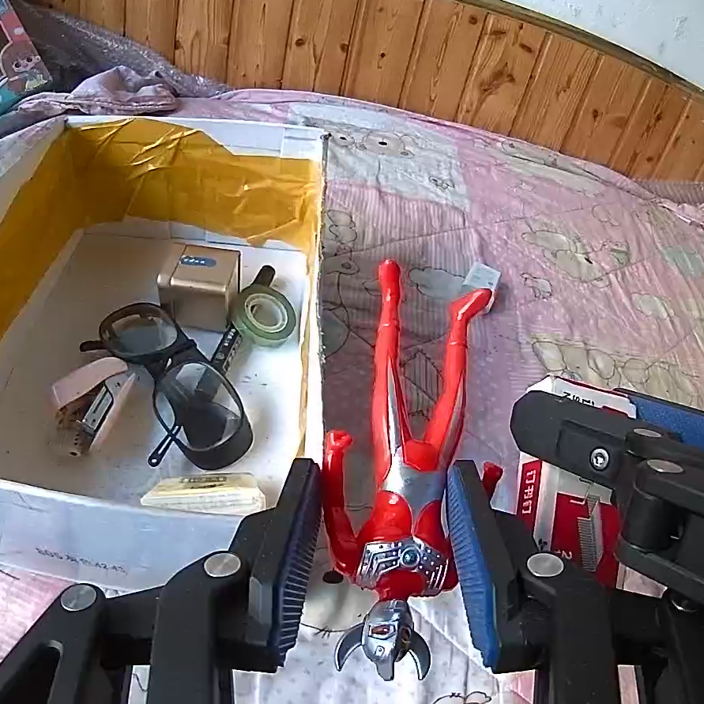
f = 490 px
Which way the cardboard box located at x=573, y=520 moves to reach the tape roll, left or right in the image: left.
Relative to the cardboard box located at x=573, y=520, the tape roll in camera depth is farther.
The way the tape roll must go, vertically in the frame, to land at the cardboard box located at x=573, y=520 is down.
